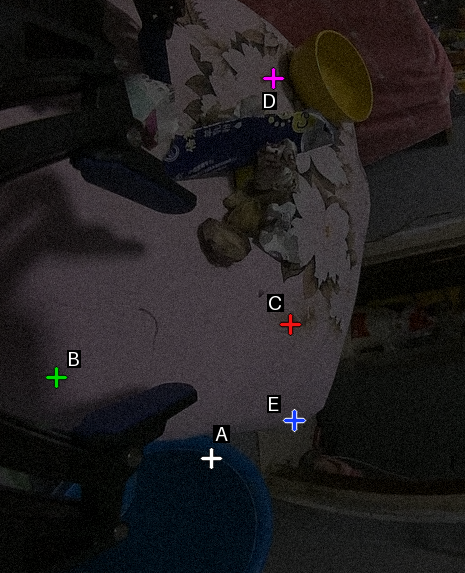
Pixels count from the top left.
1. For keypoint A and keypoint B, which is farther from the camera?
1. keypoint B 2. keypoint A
2. keypoint A
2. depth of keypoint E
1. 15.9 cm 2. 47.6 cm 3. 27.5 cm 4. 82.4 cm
3. 27.5 cm
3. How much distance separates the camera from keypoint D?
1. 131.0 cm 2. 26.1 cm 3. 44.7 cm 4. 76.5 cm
2. 26.1 cm
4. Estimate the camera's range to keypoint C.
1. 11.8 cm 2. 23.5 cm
2. 23.5 cm
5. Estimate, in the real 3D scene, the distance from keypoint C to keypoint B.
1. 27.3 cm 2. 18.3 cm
2. 18.3 cm
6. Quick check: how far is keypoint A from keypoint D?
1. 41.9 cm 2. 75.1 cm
1. 41.9 cm
